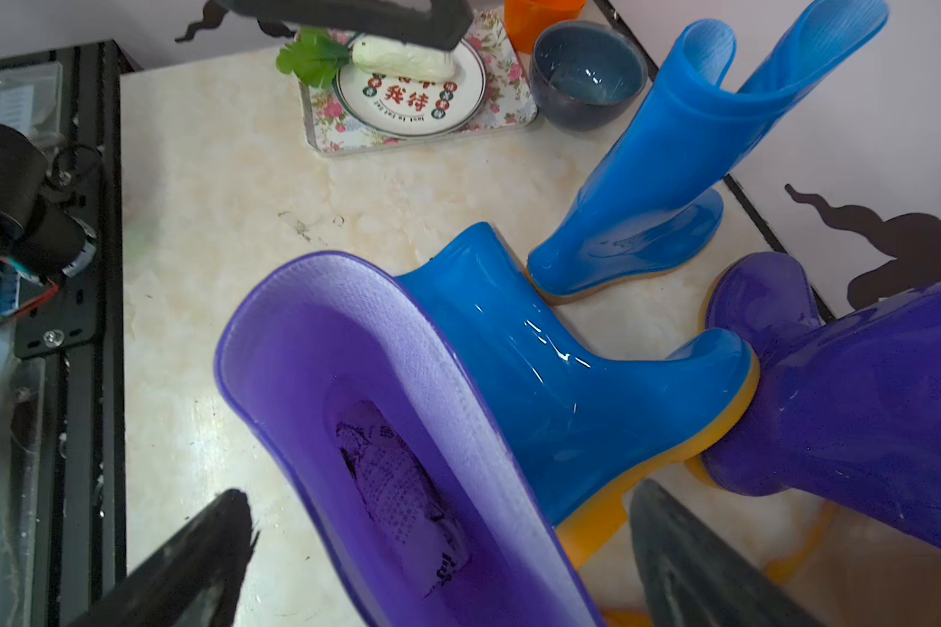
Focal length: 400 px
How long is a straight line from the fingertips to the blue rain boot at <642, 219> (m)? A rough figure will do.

Close to 0.24 m.

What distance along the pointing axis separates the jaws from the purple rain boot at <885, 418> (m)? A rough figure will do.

0.12 m in the pointing direction.

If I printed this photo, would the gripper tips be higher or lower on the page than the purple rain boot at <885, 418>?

The gripper tips are lower in the photo.

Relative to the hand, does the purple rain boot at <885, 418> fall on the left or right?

Looks like right.

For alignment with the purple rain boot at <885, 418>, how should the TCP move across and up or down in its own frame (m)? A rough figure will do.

It's 0.26 m to the right and 0.08 m down in the gripper's frame.

